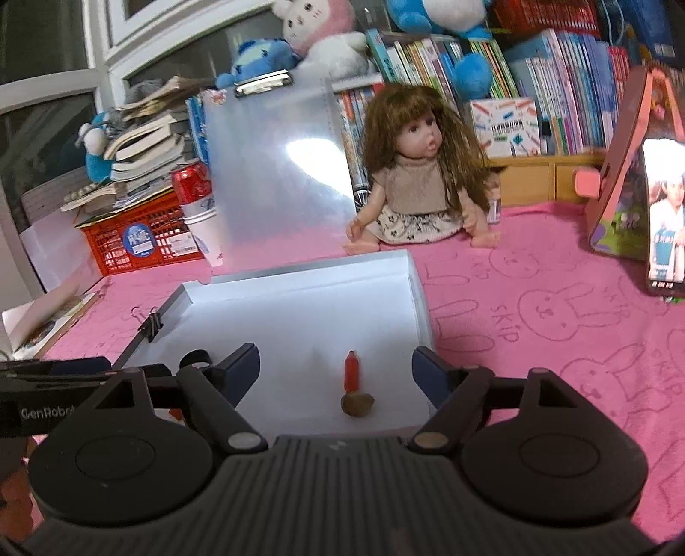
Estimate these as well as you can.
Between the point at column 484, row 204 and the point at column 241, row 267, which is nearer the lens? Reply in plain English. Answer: The point at column 484, row 204 is closer to the camera.
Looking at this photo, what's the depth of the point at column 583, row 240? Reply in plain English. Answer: 34.4 centimetres or so.
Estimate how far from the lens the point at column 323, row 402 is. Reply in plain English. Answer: I'd say 22.6 centimetres.
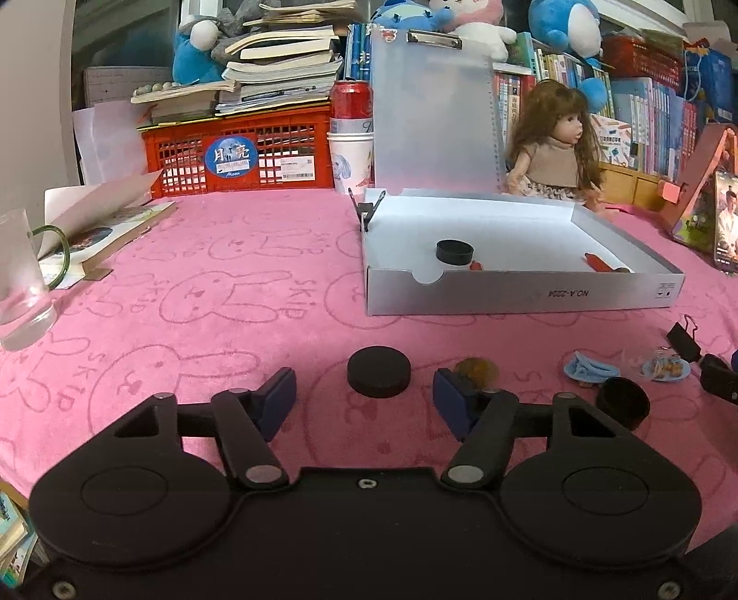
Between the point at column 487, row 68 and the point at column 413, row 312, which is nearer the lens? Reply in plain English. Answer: The point at column 413, row 312 is closer to the camera.
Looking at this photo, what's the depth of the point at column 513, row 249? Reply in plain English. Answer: 32.9 centimetres or so.
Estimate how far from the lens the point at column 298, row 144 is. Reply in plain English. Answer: I'd say 54.5 centimetres.
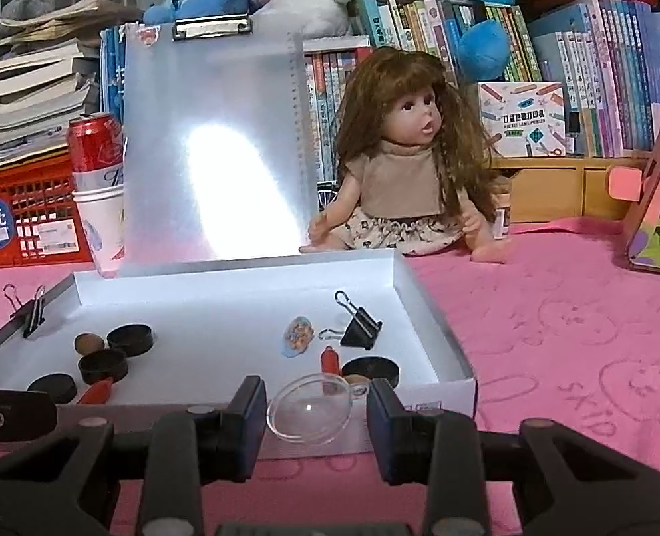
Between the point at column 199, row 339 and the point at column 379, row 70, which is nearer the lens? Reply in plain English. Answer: The point at column 199, row 339 is closer to the camera.
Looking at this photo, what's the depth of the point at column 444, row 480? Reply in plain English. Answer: 7.0 centimetres or so.
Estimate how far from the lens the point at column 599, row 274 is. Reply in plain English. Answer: I'd say 43.4 centimetres.
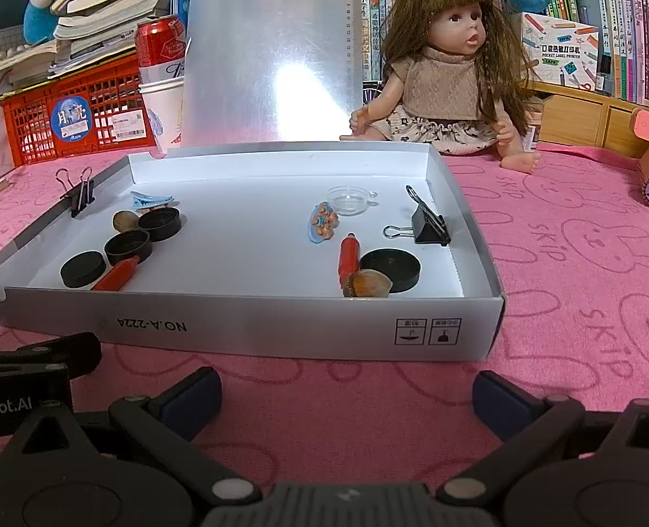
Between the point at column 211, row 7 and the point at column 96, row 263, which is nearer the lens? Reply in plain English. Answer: The point at column 96, row 263 is closer to the camera.
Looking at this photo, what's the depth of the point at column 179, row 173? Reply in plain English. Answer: 36.2 centimetres or so.
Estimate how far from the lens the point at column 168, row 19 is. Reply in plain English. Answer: I'd say 39.3 centimetres.
